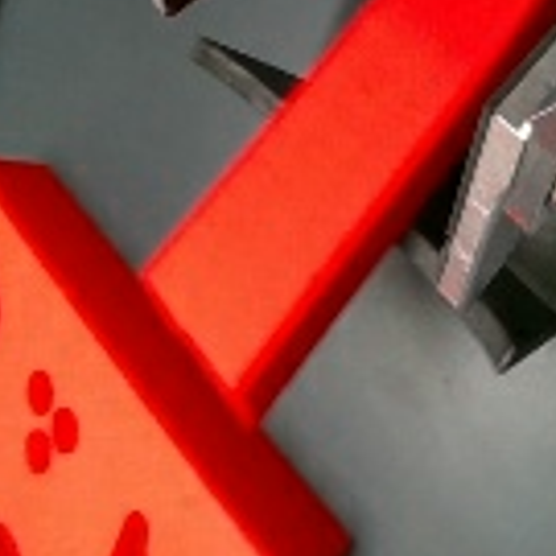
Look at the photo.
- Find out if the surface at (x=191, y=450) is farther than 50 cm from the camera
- no
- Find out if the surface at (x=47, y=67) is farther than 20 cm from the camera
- yes
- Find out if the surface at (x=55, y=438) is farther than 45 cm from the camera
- no
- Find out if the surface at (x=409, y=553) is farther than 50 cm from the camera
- no
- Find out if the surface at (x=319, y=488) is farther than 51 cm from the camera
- no
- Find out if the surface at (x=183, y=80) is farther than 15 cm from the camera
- yes
